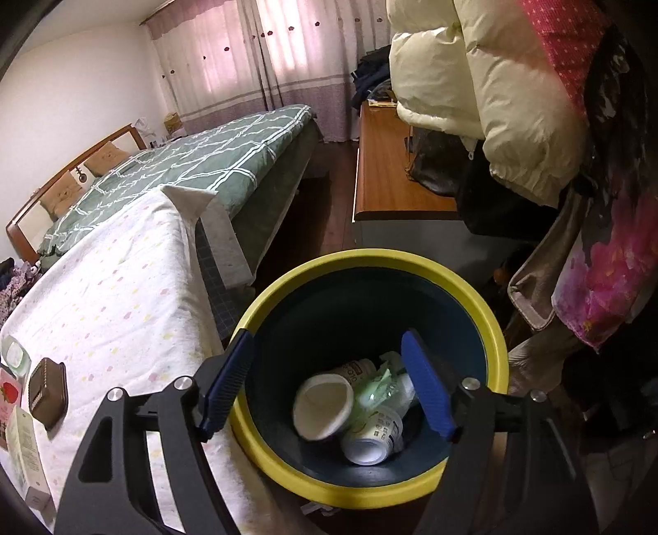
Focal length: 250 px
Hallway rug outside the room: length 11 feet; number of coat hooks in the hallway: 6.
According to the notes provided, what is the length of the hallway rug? 11 feet
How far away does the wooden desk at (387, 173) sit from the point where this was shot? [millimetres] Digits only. 668
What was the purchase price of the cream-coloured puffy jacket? The photo cannot show that.
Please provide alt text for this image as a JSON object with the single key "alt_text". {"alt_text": "A gripper positioned over an open bin containing discarded items, in a bedroom with a bed, curtains and hanging clothes."}
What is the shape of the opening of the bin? The opening of the bin is round.
